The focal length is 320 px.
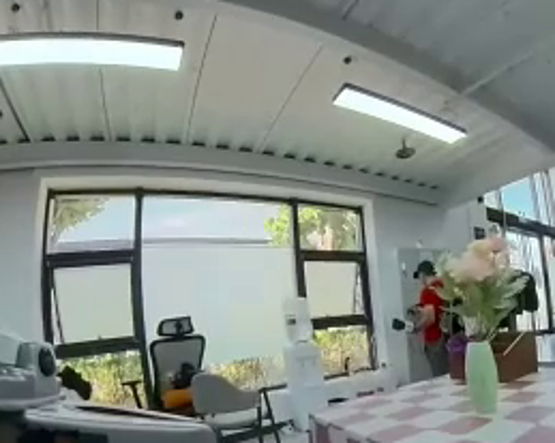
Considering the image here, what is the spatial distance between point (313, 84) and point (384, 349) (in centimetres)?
289.5

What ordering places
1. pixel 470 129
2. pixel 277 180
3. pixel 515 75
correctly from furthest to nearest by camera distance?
1. pixel 277 180
2. pixel 470 129
3. pixel 515 75

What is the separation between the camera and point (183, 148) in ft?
11.60

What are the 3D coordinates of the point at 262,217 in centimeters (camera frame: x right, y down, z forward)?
(-17.0, -4.8, 406.0)

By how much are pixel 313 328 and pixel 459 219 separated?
2.76 m

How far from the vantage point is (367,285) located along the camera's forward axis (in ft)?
13.37

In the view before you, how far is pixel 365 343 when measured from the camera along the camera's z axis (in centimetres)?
382.8

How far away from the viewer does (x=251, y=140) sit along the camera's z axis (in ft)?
11.64

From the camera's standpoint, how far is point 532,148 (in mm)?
2986

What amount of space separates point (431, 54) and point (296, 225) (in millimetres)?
2416

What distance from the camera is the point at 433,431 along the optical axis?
361mm

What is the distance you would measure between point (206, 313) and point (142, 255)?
87.3 centimetres

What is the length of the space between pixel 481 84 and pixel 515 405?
2790 millimetres

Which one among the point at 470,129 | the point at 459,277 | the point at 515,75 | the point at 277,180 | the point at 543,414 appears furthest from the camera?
the point at 277,180

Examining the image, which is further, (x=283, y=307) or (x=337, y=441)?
(x=283, y=307)

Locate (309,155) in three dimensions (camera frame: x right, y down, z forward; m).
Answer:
(0.333, -0.737, 3.826)

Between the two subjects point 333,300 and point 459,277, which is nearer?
point 459,277

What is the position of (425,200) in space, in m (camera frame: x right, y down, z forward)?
(1.965, -0.381, 4.277)

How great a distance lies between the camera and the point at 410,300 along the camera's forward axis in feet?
10.78

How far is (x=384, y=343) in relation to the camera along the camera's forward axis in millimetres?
3518

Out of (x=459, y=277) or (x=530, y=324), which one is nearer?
(x=459, y=277)

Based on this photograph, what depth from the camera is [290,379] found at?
3018mm

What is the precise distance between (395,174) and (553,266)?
3.34 metres
